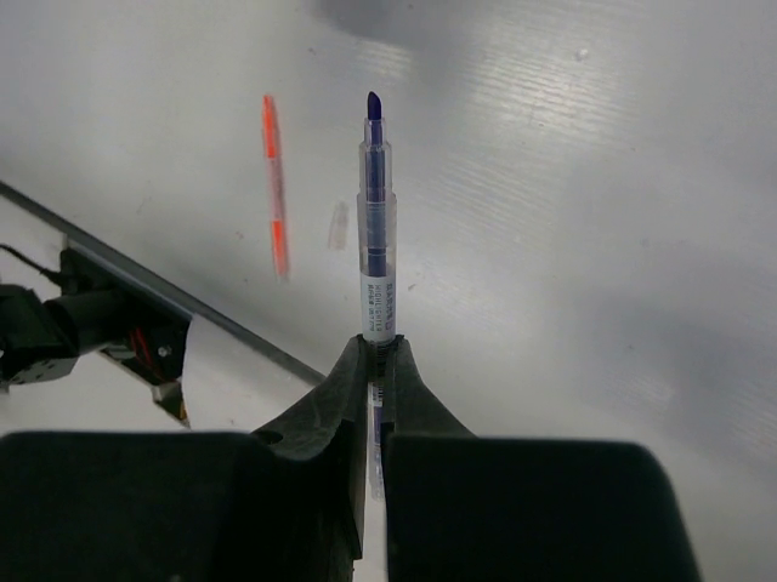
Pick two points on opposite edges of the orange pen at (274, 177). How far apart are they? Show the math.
True span ≈ 14.2 cm
Endpoints: (268, 94), (282, 278)
Apparent span = √((282 - 268)² + (278 - 94)²) = 185 px
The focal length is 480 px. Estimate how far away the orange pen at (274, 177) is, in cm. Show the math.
Distance = focal length × true span / apparent span = 480 × 14.2 / 185 = 36.8 cm
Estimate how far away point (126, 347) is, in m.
0.500
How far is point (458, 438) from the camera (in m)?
0.034
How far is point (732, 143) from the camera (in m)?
0.233
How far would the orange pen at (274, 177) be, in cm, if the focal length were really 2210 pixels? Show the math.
Distance = focal length × true span / apparent span = 2210 × 14.2 / 185 = 169.6 cm
